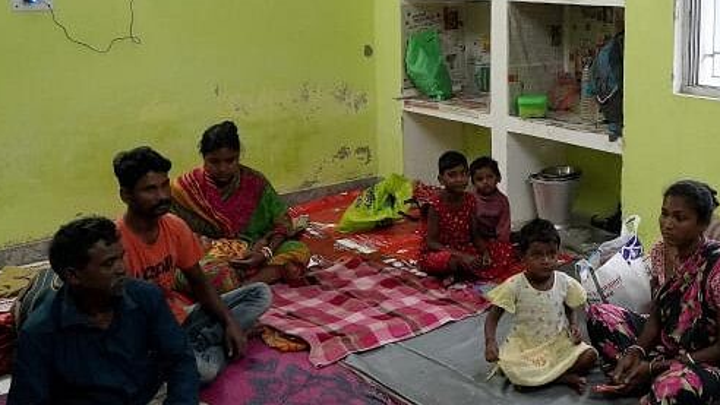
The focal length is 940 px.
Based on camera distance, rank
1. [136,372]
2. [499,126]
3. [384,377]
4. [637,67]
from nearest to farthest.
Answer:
[136,372] < [384,377] < [637,67] < [499,126]

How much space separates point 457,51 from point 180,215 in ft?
7.47

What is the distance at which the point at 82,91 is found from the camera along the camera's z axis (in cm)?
529

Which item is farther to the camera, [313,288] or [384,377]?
[313,288]

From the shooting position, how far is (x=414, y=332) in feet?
12.9

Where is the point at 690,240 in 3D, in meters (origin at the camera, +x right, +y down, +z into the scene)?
(1.09, 0.13, 3.00)

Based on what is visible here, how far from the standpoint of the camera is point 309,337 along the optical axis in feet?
12.7

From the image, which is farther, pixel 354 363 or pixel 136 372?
pixel 354 363

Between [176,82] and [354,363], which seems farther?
[176,82]

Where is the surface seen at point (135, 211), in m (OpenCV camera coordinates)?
(-0.74, 0.02, 3.44)

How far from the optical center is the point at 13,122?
5143 millimetres

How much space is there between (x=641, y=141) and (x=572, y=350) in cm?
143

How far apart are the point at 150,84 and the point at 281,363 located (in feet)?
7.57

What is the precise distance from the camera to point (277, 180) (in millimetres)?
5959

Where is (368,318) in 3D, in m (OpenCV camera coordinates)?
(0.05, 0.49, 4.08)

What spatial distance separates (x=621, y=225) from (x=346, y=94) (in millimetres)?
2152

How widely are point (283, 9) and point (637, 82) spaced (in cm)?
236

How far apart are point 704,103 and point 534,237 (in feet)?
4.48

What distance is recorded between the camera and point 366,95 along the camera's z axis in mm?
6215

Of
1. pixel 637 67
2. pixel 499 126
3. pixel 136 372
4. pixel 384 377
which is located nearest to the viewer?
pixel 136 372

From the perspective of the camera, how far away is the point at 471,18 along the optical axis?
19.6 feet

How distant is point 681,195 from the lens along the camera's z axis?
2.94m

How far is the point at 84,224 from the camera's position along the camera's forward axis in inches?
104
